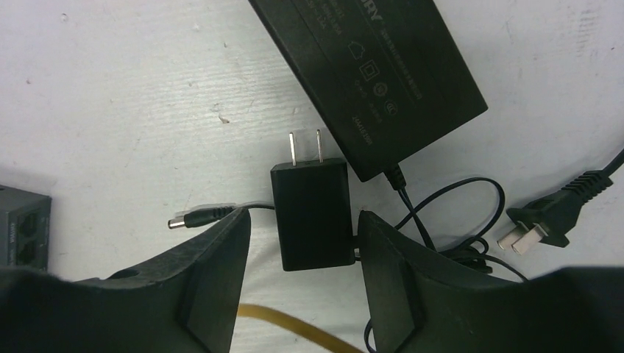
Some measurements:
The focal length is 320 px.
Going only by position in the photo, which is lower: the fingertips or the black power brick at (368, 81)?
The fingertips are lower in the photo.
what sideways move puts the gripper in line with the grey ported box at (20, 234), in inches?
Just about 5.8 inches to the left.
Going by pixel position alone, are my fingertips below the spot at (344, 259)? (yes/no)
No.
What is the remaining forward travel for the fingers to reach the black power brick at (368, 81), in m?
Roughly 0.024 meters.
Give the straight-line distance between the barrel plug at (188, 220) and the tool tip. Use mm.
68 millimeters.
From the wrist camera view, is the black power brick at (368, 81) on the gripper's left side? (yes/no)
No.
